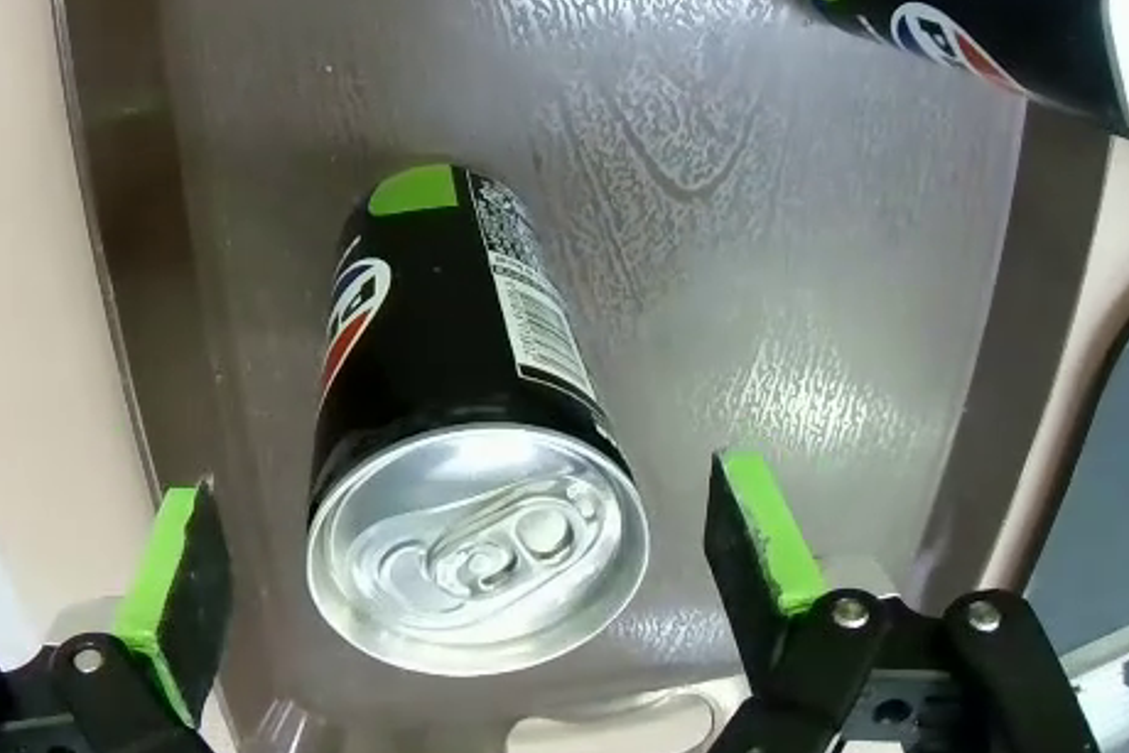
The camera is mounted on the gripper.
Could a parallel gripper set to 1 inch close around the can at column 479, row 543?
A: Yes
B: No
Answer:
B
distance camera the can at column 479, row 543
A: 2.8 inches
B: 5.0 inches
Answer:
B
